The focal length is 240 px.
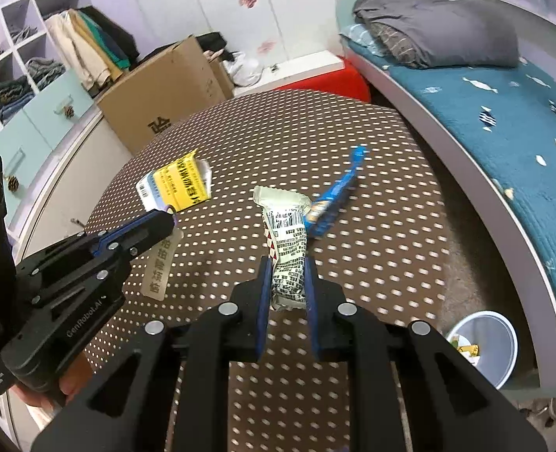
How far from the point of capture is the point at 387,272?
17.2cm

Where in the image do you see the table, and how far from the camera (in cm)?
[384, 236], 18.9 cm

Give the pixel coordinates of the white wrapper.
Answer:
(286,251)

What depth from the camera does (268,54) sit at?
4.160ft

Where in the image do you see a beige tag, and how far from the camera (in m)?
(161, 267), 0.166 m

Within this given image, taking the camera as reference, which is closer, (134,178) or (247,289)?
(247,289)

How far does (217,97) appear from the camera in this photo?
0.985m

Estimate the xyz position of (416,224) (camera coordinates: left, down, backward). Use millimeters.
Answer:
(-118, 1, -182)

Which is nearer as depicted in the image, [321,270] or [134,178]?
[321,270]

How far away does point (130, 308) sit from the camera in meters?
0.233

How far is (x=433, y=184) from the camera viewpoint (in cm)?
19.5

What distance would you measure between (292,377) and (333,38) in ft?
5.657

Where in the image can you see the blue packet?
[335,193]

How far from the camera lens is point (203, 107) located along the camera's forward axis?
865 mm

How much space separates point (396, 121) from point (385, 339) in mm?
279

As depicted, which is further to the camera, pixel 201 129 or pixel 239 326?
pixel 201 129

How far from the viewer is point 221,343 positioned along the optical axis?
6.7cm

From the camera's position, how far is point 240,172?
0.293 m

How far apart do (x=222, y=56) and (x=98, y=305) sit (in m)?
1.443

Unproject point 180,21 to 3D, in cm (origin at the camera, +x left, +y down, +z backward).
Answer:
(62.5, -121.9, -98.1)

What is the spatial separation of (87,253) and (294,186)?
0.202 meters

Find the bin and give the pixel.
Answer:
(482, 347)
